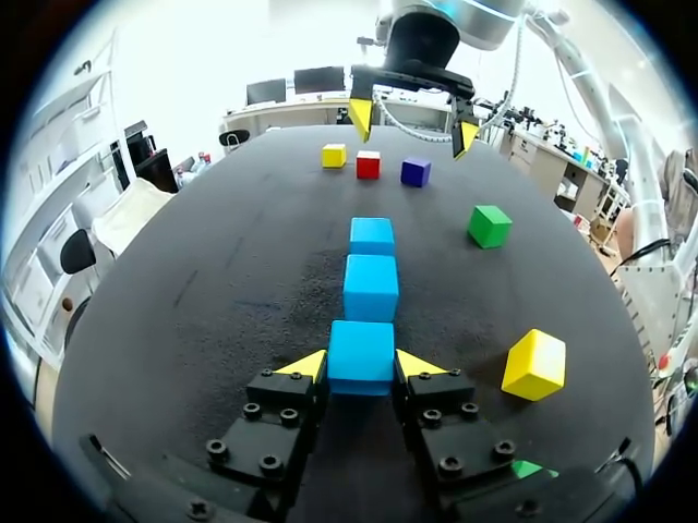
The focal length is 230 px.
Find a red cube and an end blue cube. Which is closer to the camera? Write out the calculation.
Red cube: pixel (370, 163), depth: about 28.2 cm
End blue cube: pixel (360, 355), depth: about 9.5 cm
Depths: 9.5 < 28.2
Closer to the camera: end blue cube
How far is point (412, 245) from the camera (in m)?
0.198
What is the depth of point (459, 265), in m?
0.182
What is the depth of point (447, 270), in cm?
17.7
